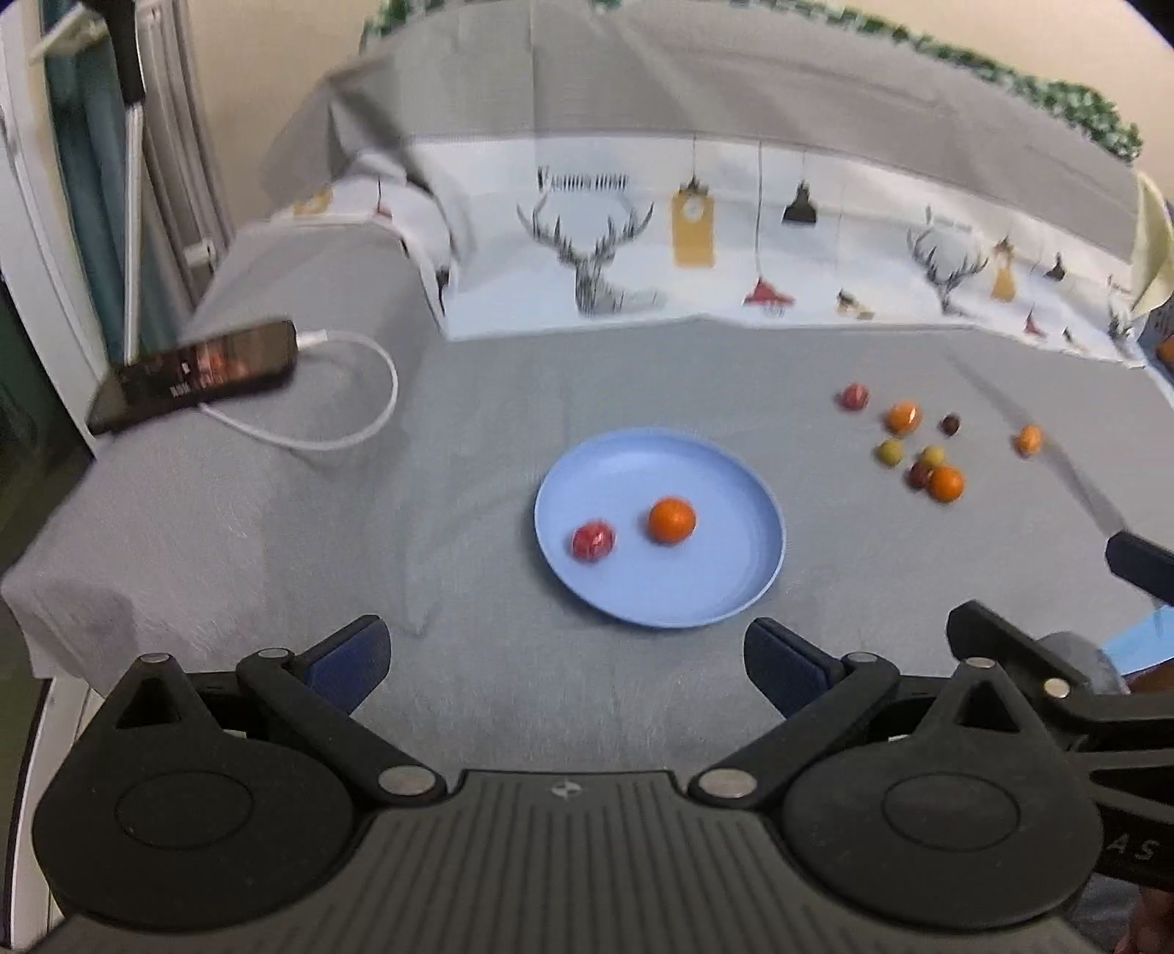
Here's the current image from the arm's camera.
(1) Moving rightward in the image from the red fruit at (593, 541), is the gripper heading away from or toward the phone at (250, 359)? Format: JSON
Solution: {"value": "away from"}
(2) To find the phone in the image after spotting the orange at (670, 521), should I look right or left? Format: JSON
Solution: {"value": "left"}
